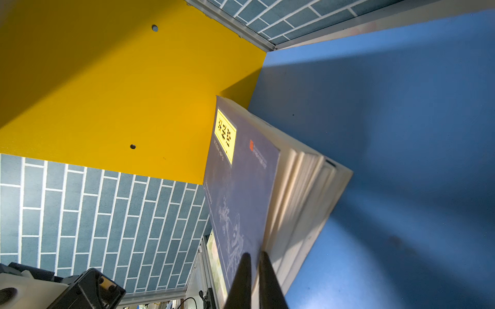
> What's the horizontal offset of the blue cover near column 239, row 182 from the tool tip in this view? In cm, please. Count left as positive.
0.7
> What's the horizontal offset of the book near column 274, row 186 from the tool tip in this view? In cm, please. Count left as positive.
-1.3
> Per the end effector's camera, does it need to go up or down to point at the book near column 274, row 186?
up
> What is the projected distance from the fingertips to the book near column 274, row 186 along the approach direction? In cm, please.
1.1
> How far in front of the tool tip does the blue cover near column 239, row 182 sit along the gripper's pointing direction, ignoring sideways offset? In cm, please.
4.5
